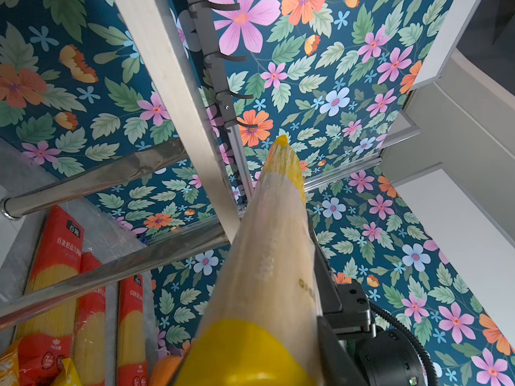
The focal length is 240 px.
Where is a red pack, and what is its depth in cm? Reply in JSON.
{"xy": [134, 352], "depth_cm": 54.5}
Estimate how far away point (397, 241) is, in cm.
83.9
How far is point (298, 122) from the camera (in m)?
0.68
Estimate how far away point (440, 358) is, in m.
0.68
